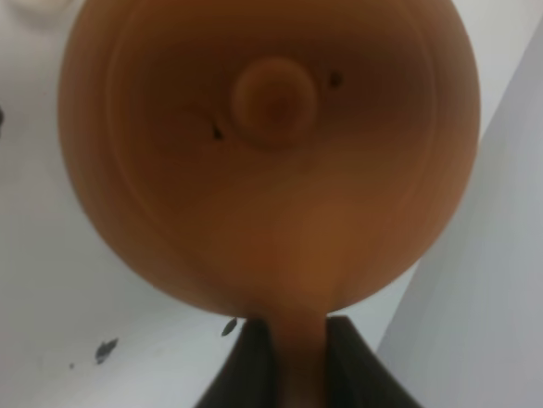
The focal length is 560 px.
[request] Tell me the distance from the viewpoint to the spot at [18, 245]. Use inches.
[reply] About 6.8 in.
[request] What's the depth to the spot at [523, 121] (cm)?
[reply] It's roughly 43.3 cm from the lens.
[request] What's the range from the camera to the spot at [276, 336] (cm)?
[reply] Depth: 10.6 cm.
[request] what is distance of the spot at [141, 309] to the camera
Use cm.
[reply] The depth is 22.6 cm.
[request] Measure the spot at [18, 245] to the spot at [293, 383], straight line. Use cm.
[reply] 11.0 cm or so.
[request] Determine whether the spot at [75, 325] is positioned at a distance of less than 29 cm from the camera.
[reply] yep
